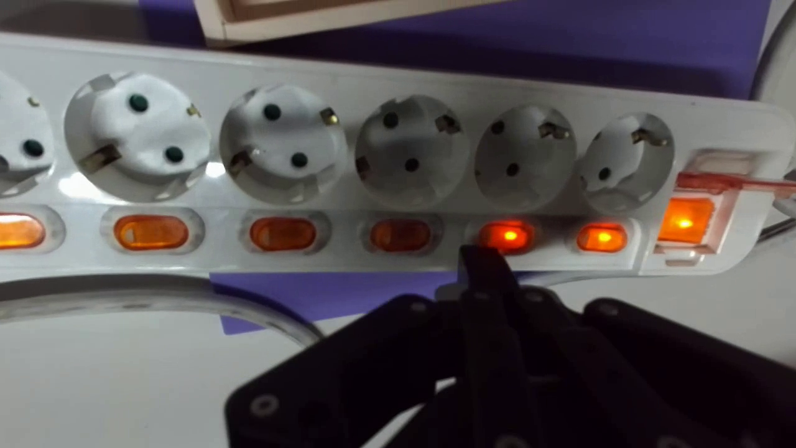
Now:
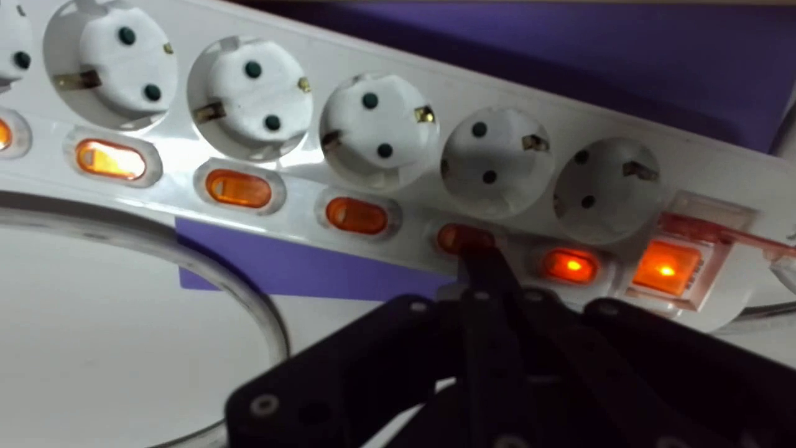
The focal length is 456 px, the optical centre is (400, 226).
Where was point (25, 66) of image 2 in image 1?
[38, 154]
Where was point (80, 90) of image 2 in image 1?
[103, 168]
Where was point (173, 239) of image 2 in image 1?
[211, 291]
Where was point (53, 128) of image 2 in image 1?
[87, 213]
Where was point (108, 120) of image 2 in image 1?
[140, 193]
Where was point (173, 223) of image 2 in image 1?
[207, 276]
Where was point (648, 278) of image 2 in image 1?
[670, 233]
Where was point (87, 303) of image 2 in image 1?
[134, 370]
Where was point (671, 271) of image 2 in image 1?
[690, 223]
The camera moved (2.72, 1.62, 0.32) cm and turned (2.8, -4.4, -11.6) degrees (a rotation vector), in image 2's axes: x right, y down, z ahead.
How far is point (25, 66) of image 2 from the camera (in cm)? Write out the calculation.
Same point in image 1: (38, 154)
Lens distortion: small
With the camera's turn undone = (38, 154) rotated by (-2.8, 4.4, 11.6) degrees = (113, 116)
Parallax in x = 113 - 25 = 88 px
Pixels from centre = 113 - 400 = -287 px
Depth = (focal length · move right - pixels from centre · move ahead) / parallax = (456 · 2.72 - (-287) · 0.32) / 88 = (1240.32 - (-91.84)) / 88 = 1332.16 / 88 = 15.1 cm
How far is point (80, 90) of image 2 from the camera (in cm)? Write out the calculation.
Same point in image 1: (103, 168)
Lens distortion: small
With the camera's turn undone = (103, 168) rotated by (-2.8, 4.4, 11.6) degrees = (167, 140)
Parallax in x = 167 - 80 = 87 px
Pixels from centre = 167 - 400 = -233 px
Depth = (focal length · move right - pixels from centre · move ahead) / parallax = (456 · 2.72 - (-233) · 0.32) / 87 = (1240.32 - (-74.56)) / 87 = 1314.88 / 87 = 15.1 cm
